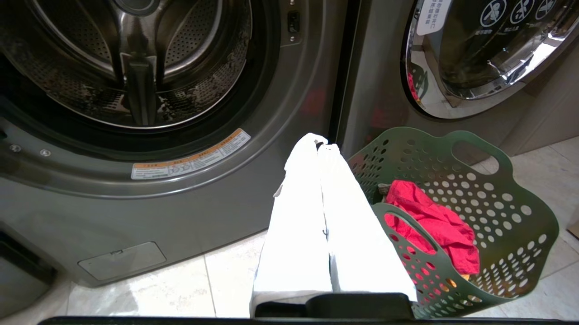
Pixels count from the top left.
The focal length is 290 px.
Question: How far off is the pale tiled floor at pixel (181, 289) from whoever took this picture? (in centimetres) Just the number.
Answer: 72.3

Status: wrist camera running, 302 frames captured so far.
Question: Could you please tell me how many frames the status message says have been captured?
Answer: 302 frames

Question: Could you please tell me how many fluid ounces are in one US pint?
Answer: 16 fluid ounces

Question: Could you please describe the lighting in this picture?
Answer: The scene is fairly evenly lit, with bright highlights on the white gripper and some shiny reflections on the machines.

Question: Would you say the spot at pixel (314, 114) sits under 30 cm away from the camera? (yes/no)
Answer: no

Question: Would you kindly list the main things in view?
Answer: There are two front-loading laundry machines, a green basket holding red fabric, and a white gripper.

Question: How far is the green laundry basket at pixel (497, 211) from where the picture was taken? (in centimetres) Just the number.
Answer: 64.6

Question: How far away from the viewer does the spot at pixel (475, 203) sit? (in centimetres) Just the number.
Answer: 67.8

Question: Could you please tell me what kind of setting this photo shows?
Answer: It shows a laundry area with a pale tiled floor.

